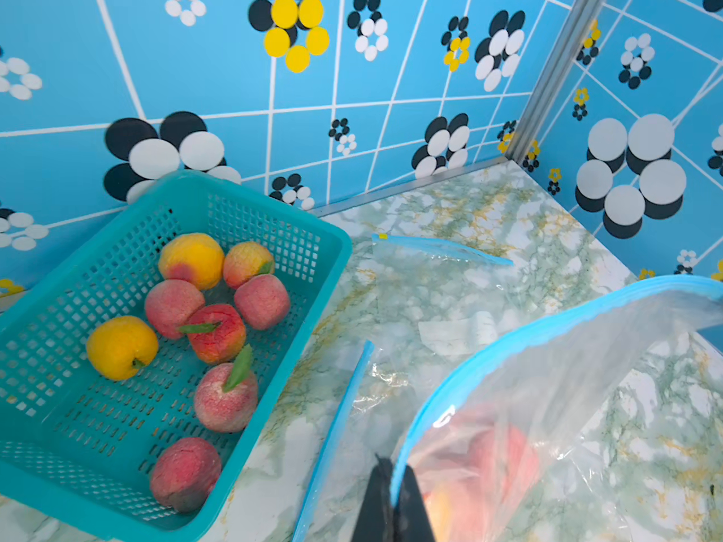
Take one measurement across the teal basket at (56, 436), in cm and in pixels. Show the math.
Actual size ≈ 27.4 cm
Edge pixels: (30, 291), (270, 413)
Size in the image = √((270 - 30)² + (413 - 291)²) = 269 px
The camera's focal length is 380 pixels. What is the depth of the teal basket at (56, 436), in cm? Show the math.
Depth = focal length · actual size / size in the image = 380 · 27.4 / 269 = 38.7 cm
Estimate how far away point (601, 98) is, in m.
0.748
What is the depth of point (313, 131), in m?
0.580
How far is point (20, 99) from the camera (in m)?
0.364
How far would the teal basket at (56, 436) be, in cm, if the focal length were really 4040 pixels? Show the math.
Depth = focal length · actual size / size in the image = 4040 · 27.4 / 269 = 411.5 cm
